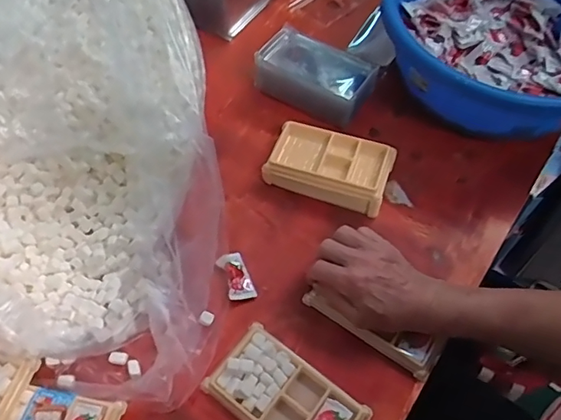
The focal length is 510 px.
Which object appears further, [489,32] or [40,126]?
[489,32]

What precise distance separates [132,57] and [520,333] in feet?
1.579

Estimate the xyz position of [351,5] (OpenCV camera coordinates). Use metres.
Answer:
(0.114, -0.327, 0.822)

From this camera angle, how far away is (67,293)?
503 millimetres

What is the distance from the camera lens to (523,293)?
1.564 ft

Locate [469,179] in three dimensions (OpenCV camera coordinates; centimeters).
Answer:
(23.3, -3.7, 63.2)

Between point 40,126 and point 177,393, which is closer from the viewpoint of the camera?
point 177,393

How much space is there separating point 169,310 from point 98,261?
0.335ft

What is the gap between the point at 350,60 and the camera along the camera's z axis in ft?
2.180

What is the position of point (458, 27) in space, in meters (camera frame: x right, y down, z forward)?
(0.246, -0.252, 0.709)

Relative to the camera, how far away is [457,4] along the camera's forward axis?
71.6 cm

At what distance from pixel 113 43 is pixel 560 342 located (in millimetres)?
529

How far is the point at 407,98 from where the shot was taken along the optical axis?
68.8 cm

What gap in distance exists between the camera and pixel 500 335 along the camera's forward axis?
1.565ft

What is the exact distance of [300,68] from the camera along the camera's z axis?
2.399 ft

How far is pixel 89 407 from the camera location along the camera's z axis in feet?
1.461

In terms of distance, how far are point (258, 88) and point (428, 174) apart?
0.837 feet

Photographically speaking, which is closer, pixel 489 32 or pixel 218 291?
pixel 218 291

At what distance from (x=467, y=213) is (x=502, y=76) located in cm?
22.0

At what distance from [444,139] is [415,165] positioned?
0.065 m

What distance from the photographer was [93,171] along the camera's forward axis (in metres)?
0.586

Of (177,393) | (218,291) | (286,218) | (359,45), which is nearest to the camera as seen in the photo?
(177,393)

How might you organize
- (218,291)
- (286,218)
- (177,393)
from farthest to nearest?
(286,218), (218,291), (177,393)
